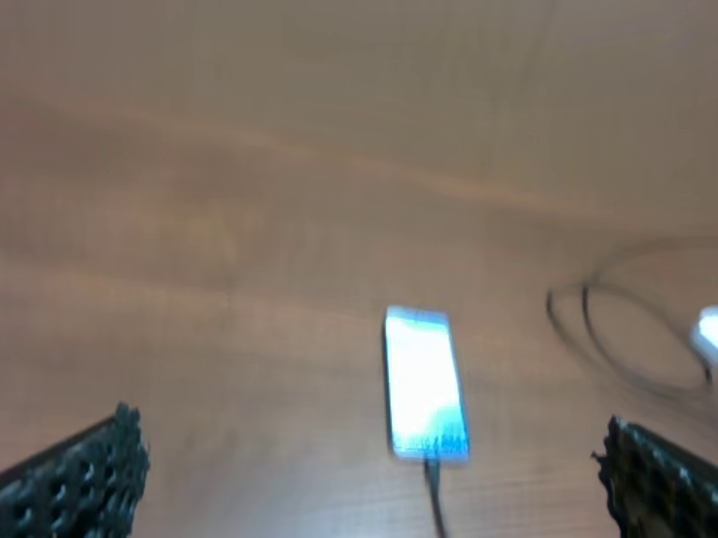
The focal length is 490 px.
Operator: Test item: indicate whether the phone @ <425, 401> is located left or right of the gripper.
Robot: With the gripper as reference, the phone @ <425, 401> sits to the right.
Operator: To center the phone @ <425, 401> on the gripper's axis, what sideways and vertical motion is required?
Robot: The sideways and vertical offset from the gripper's axis to the phone @ <425, 401> is 1.8 inches right and 9.8 inches down.
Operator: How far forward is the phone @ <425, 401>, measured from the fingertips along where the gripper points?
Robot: In the pointing direction, the distance still to close between the jaws and the phone @ <425, 401> is 11.6 inches.
